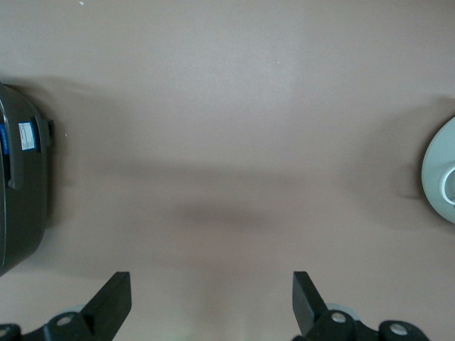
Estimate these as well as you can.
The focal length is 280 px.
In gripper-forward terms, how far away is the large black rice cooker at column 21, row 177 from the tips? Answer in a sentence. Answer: The along-axis distance from the fingertips to the large black rice cooker at column 21, row 177 works out to 27.0 centimetres.
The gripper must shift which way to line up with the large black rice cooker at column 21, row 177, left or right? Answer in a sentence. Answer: With respect to the fingers, the large black rice cooker at column 21, row 177 is located on the left.
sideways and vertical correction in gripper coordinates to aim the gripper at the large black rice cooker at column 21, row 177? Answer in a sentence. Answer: The in-plane displacement from the gripper axis to the large black rice cooker at column 21, row 177 amounts to 31.9 centimetres to the left and 3.2 centimetres up.
